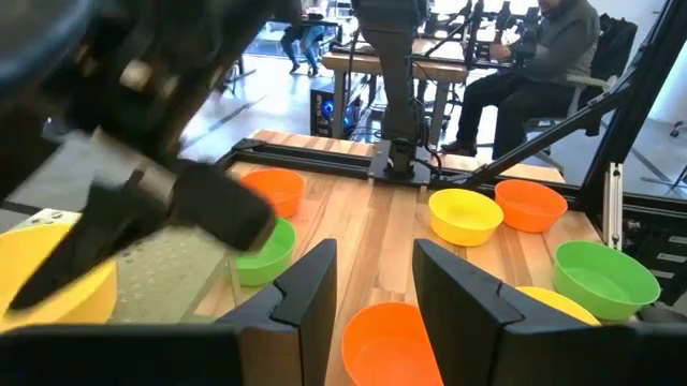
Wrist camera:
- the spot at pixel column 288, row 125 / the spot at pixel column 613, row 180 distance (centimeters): 314
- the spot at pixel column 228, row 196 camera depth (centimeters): 16
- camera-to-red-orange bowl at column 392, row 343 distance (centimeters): 41
